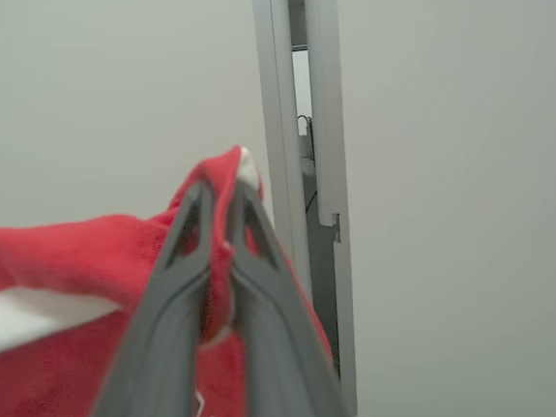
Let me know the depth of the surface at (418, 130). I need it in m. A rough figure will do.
~0.51 m
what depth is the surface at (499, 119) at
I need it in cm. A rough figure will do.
~49 cm
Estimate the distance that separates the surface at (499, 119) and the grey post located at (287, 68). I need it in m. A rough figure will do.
~0.22 m
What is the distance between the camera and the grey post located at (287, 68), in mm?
~515 mm
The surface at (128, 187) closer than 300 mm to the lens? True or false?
False
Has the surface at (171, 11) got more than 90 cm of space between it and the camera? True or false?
False
